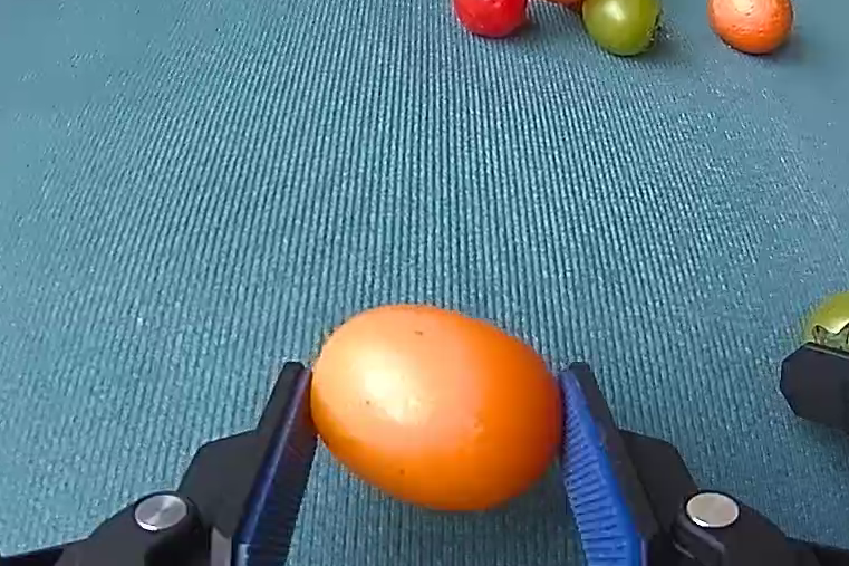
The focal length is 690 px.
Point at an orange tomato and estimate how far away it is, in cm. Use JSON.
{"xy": [435, 405], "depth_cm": 10.2}
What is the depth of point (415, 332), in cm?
11.0
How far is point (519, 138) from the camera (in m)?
0.22
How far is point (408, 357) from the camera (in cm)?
10.6
